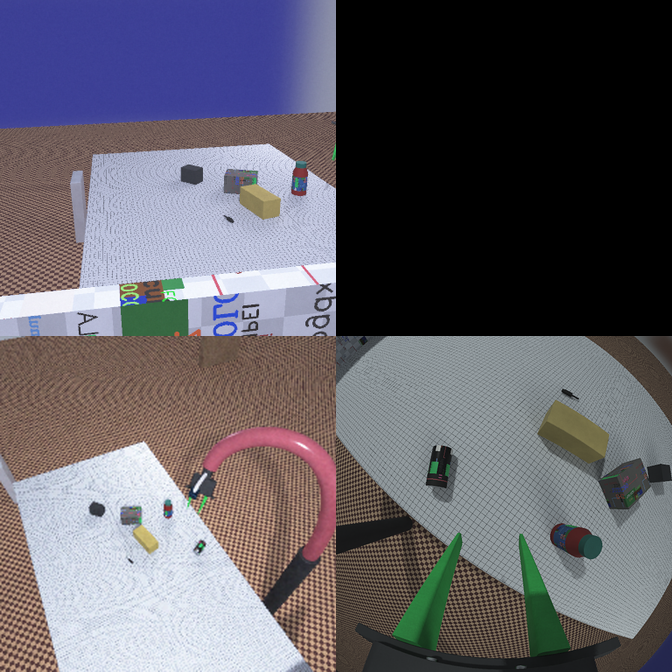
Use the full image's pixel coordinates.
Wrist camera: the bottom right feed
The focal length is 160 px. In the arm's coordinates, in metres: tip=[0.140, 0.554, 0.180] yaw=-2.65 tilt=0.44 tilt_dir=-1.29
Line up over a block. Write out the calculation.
Block: at (659, 473)
Going straight down, the gripper lands at: (488, 522)
Error right in the image ≈ 0.398 m
Error up in the image ≈ 0.105 m
Image right, in the arm's axes = (cos(yaw), sin(yaw)) = (cos(-2.65), sin(-2.65)) = (-0.882, -0.472)
Image up, in the arm's axes = (-sin(yaw), cos(yaw)) = (0.472, -0.882)
Move = error right × image right + error up × image up = 0.398 × (-0.882, -0.472) + 0.105 × (0.472, -0.882) = (-0.301, -0.280) m
New position = tip + move = (0.140, 0.554) + (-0.301, -0.280) = (-0.161, 0.274) m
Length of the move = √((-0.301)² + (-0.280)²) = 0.411 m
Lined up before moving (within 0.02 m)? 0.411 ≥ 0.02, so no
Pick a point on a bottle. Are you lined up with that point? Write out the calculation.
Bottle: at (576, 540)
Going straight down, the gripper lands at: (488, 522)
Error right in the image ≈ 0.110 m
Error up in the image ≈ -0.017 m
Image right, in the arm's axes = (cos(yaw), sin(yaw)) = (cos(-2.65), sin(-2.65)) = (-0.882, -0.472)
Image up, in the arm's axes = (-sin(yaw), cos(yaw)) = (0.472, -0.882)
Move = error right × image right + error up × image up = 0.110 × (-0.882, -0.472) + (-0.017) × (0.472, -0.882) = (-0.105, -0.037) m
New position = tip + move = (0.140, 0.554) + (-0.105, -0.037) = (0.035, 0.517) m
Length of the move = √((-0.105)² + (-0.037)²) = 0.111 m
Lined up (within 0.02 m)? 0.111 ≥ 0.02, so no
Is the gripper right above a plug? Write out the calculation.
Plug: at (569, 393)
Going straight down, the gripper lands at: (488, 522)
Error right in the image ≈ 0.159 m
Error up in the image ≈ 0.260 m
Image right, in the arm's axes = (cos(yaw), sin(yaw)) = (cos(-2.65), sin(-2.65)) = (-0.882, -0.472)
Image up, in the arm's axes = (-sin(yaw), cos(yaw)) = (0.472, -0.882)
Move = error right × image right + error up × image up = 0.159 × (-0.882, -0.472) + 0.260 × (0.472, -0.882) = (-0.018, -0.304) m
New position = tip + move = (0.140, 0.554) + (-0.018, -0.304) = (0.122, 0.250) m
Length of the move = √((-0.018)² + (-0.304)²) = 0.305 m
Lined up (within 0.02 m)? 0.305 ≥ 0.02, so no
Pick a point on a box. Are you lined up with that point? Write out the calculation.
Box: at (574, 432)
Going straight down, the gripper lands at: (488, 522)
Error right in the image ≈ 0.129 m
Error up in the image ≈ 0.141 m
Image right, in the arm's axes = (cos(yaw), sin(yaw)) = (cos(-2.65), sin(-2.65)) = (-0.882, -0.472)
Image up, in the arm's axes = (-sin(yaw), cos(yaw)) = (0.472, -0.882)
Move = error right × image right + error up × image up = 0.129 × (-0.882, -0.472) + 0.141 × (0.472, -0.882) = (-0.047, -0.185) m
New position = tip + move = (0.140, 0.554) + (-0.047, -0.185) = (0.093, 0.369) m
Length of the move = √((-0.047)² + (-0.185)²) = 0.191 m
Lined up (within 0.02 m)? 0.191 ≥ 0.02, so no
